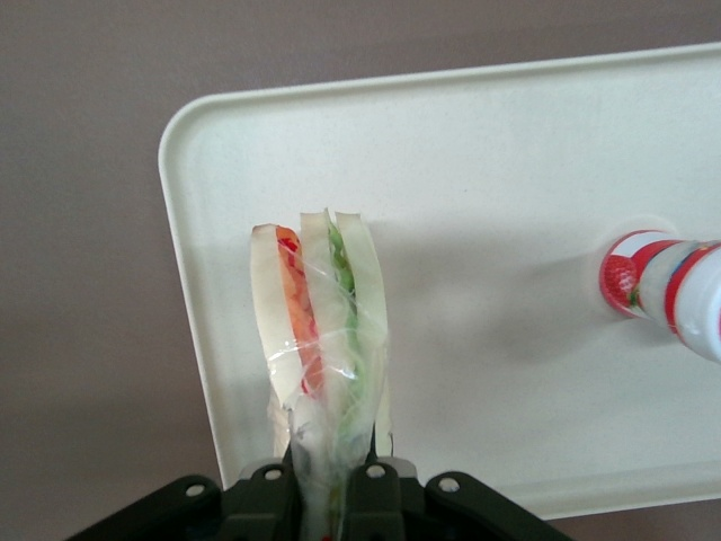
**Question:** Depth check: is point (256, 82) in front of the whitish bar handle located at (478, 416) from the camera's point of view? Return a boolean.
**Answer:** No whitish bar handle visible

**Question:** Check whether the distance from the camera to point (665, 452) exceeds 69 cm. Return a boolean.
**Answer:** False

**Question:** Estimate the distance between the camera and point (304, 81). Report lengths in centimetres. A rough figure will do.
**Answer:** 23

**Question:** Where in the image do you see the sandwich, and how far from the camera (in centimetres)?
**Answer:** (320, 327), 14 cm

